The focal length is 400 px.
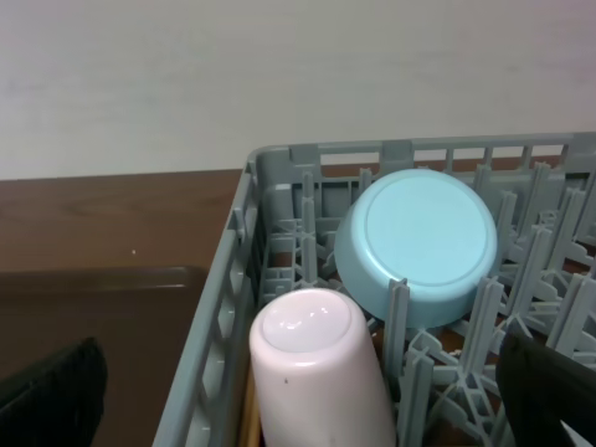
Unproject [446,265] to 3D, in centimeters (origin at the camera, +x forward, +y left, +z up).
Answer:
(25.6, -9.4, -2.6)

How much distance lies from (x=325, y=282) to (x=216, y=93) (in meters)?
0.345

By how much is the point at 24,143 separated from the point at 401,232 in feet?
1.996

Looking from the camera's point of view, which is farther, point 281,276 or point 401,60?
point 401,60

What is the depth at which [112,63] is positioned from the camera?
1.793ft

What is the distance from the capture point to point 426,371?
0.622 feet

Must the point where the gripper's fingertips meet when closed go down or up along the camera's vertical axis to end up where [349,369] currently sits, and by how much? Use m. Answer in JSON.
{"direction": "down", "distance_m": 0.029}

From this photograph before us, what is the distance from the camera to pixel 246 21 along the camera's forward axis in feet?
1.693

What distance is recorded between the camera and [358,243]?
270 millimetres

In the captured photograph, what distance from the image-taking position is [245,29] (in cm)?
52.1

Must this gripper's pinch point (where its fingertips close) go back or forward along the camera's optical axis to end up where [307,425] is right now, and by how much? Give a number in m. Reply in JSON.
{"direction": "forward", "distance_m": 0.081}

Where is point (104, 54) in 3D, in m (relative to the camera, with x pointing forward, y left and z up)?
(0.541, 0.263, 0.231)

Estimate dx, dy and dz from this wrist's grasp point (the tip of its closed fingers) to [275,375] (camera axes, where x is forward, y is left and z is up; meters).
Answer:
(0.081, 0.008, -0.032)

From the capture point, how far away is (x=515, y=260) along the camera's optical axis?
1.204 ft

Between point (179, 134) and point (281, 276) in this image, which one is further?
point (179, 134)

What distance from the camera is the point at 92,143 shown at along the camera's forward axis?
1.977ft

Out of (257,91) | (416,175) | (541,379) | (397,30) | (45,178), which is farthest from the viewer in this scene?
(45,178)

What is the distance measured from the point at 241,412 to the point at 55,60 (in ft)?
1.794

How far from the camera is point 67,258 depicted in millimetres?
431

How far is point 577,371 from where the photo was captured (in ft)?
0.239

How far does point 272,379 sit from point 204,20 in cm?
48.8

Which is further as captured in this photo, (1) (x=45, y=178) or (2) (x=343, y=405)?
(1) (x=45, y=178)

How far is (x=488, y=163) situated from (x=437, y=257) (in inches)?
7.83

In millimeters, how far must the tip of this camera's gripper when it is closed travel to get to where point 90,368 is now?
48

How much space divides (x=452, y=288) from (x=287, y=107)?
391mm

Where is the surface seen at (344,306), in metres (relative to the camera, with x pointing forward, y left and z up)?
(0.194, -0.022, -0.040)

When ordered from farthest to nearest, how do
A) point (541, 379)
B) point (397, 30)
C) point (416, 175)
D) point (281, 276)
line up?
point (397, 30) > point (281, 276) > point (416, 175) > point (541, 379)
